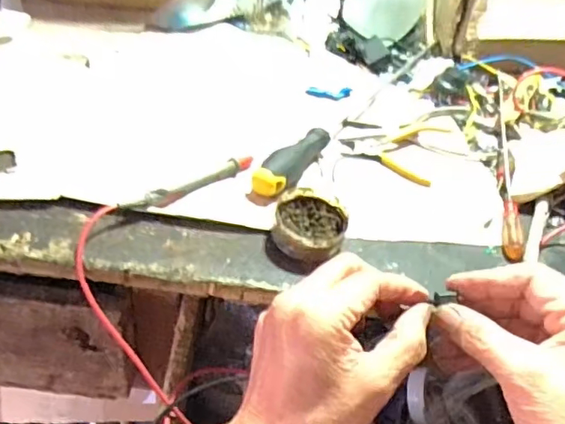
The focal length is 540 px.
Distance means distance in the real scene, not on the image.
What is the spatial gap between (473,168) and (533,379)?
26.5cm

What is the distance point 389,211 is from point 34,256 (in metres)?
0.269

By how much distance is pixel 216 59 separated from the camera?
0.603 metres

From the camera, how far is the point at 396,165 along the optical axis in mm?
488

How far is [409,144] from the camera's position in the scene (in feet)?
1.702

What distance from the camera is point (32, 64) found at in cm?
54.3

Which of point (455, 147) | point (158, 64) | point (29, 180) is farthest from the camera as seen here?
point (158, 64)

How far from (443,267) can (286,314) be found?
6.49 inches

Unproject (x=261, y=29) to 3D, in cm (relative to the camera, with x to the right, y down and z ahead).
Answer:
(-2.6, -22.4, 66.6)

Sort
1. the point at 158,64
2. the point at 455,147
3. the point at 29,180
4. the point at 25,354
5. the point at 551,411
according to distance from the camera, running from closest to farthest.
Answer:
the point at 551,411
the point at 29,180
the point at 25,354
the point at 455,147
the point at 158,64

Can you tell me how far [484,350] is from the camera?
0.298 m

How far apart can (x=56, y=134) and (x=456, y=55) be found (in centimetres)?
45.6

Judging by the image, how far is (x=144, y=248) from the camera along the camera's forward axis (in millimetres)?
381

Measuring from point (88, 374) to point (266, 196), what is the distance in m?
0.227

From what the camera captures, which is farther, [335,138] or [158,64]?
[158,64]

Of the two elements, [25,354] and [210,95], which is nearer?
[25,354]

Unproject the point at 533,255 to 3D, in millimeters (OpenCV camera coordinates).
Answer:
(194, 34, 420)

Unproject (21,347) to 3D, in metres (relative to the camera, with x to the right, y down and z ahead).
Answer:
(-0.222, 0.115, 0.462)

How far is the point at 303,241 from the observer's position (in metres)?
0.377

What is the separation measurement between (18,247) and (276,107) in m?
0.284

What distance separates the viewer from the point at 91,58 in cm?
56.4

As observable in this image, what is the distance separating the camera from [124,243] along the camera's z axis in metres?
0.382
